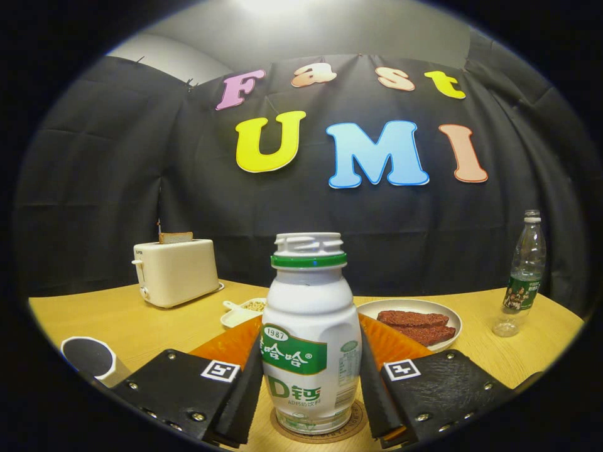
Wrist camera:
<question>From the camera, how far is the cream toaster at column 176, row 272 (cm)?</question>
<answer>I'd estimate 39.3 centimeters.</answer>
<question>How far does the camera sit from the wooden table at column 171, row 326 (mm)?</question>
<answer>Somewhere near 273 millimeters.</answer>
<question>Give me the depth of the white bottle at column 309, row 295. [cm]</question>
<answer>Looks like 8.8 centimeters.</answer>
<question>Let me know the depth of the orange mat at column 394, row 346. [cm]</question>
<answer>Somewhere near 8.4 centimeters.</answer>
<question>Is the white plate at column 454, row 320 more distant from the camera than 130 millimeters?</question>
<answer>yep</answer>
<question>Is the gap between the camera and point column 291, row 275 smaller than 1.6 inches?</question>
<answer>nope</answer>
